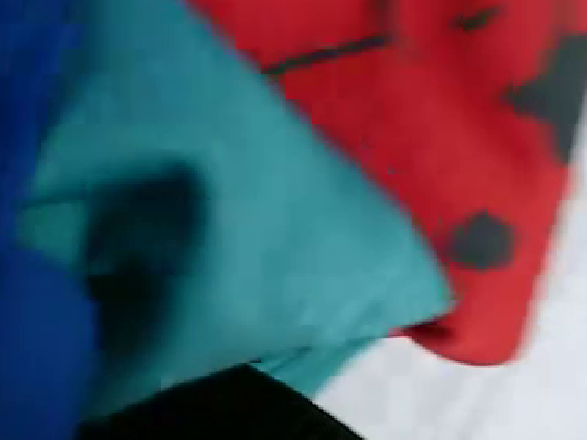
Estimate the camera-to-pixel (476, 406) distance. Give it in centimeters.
About 16.0cm
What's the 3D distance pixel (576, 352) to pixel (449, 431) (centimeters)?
About 3.2cm
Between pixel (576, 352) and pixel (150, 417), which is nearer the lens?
Pixel (150, 417)
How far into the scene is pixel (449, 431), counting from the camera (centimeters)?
About 16.3cm
